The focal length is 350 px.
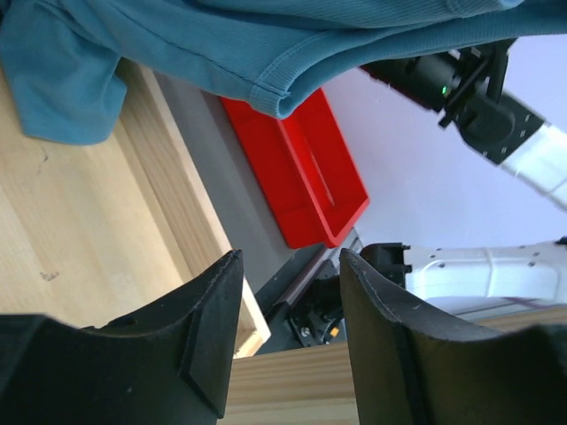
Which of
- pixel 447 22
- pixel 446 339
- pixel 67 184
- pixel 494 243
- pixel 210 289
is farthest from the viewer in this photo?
pixel 494 243

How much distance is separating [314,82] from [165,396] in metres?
0.195

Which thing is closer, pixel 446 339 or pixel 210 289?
pixel 446 339

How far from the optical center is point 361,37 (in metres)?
0.200

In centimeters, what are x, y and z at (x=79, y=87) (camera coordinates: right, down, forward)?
(-15.7, -9.5, 25.7)

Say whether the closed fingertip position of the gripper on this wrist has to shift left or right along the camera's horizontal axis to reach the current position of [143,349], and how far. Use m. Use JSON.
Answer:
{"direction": "left", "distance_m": 0.023}

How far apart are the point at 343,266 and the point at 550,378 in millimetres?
104

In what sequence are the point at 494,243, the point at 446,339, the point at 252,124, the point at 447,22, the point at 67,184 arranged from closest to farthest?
the point at 446,339 → the point at 447,22 → the point at 67,184 → the point at 252,124 → the point at 494,243

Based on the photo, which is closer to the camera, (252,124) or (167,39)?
(167,39)

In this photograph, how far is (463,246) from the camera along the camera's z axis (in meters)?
0.740

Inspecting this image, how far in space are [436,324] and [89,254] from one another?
264mm

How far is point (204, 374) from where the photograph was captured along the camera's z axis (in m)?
0.086

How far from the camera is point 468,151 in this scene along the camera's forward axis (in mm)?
689

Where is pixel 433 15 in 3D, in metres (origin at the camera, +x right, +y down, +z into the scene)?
(0.076, -0.103, 0.179)

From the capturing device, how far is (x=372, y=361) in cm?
8.9

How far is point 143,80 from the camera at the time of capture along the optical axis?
319mm

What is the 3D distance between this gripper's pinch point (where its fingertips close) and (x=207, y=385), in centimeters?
6.8

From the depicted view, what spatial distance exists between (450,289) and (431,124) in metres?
0.388

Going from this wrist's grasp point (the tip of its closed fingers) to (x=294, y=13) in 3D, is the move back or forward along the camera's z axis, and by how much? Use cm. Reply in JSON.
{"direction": "forward", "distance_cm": 6.0}

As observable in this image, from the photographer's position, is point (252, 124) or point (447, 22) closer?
point (447, 22)

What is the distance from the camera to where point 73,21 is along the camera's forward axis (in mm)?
236

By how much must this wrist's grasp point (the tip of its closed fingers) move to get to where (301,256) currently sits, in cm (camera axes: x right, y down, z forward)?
(2.1, 5.2, 42.2)

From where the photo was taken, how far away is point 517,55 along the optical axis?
24.33 inches

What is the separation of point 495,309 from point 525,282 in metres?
0.292

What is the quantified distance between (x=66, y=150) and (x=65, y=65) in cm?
6.4

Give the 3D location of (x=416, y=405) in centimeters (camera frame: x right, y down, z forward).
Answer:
(2.4, 3.5, 6.3)

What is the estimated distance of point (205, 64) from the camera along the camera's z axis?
224 mm
